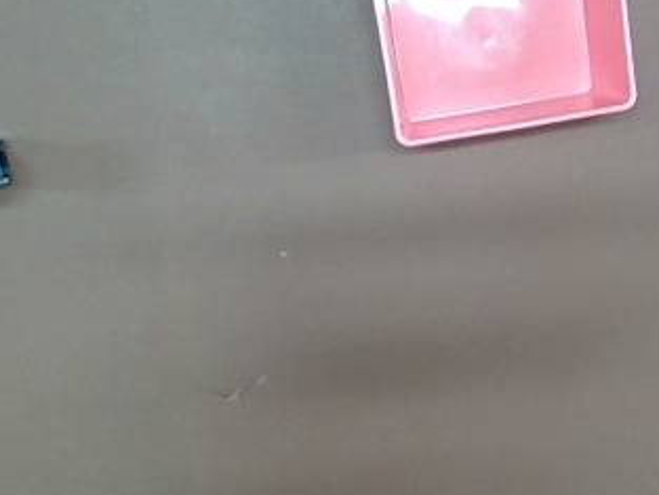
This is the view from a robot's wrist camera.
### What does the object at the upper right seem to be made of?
It seems to be made of smooth, shiny plastic.

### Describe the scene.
A pink, open container sits partly in view at the upper right of a plain grey-brown surface. A small part of a dark object shows at the left edge. The rest of the surface is mostly empty, with a small pale speck and a faint mark on it.

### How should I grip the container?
Pinch one of its side walls.

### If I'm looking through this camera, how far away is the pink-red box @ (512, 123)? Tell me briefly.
Somewhere near 51.2 cm.

